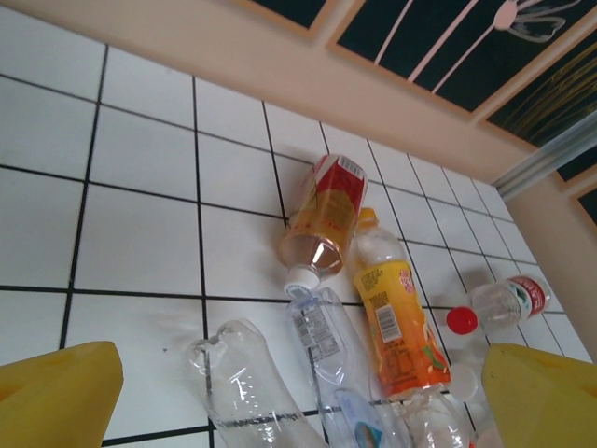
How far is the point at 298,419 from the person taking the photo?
27.8 cm

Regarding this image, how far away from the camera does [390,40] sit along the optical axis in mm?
490

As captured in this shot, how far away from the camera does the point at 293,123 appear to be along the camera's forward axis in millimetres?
530

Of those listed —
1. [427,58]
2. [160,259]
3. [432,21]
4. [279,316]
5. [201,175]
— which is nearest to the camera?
[160,259]

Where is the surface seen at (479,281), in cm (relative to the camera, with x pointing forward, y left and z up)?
(57.7, -28.8, -8.7)

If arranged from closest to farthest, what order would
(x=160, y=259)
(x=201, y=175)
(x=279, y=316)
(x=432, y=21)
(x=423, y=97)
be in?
(x=160, y=259), (x=279, y=316), (x=201, y=175), (x=432, y=21), (x=423, y=97)

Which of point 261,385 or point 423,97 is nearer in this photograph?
point 261,385

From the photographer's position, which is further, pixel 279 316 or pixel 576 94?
pixel 576 94

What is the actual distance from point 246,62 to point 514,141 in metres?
0.571

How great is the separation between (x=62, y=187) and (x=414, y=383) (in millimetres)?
344

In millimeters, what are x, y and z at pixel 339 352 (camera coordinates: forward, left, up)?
(320, -37, -110)

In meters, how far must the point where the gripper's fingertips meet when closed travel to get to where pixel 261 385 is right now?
0.204

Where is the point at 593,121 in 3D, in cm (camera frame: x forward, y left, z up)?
(71.5, -58.1, 20.4)

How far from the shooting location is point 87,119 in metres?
0.347

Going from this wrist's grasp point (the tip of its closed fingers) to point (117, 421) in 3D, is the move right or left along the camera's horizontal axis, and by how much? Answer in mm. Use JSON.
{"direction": "left", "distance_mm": 118}

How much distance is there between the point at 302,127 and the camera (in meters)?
0.539

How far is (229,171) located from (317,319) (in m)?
0.195

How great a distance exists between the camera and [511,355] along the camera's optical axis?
0.083 meters

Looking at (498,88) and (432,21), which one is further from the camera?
(498,88)

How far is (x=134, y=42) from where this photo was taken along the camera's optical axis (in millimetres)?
422

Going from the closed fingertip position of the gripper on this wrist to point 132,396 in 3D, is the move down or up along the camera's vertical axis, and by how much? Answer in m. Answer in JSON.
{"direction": "down", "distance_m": 0.082}

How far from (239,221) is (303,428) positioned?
20.0 cm

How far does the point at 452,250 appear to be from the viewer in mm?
582

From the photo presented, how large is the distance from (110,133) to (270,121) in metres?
0.214

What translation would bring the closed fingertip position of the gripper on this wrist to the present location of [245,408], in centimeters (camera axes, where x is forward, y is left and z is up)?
(18.5, 4.0, -10.4)

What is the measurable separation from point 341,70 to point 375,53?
5.0 centimetres

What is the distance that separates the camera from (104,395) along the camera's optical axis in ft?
0.285
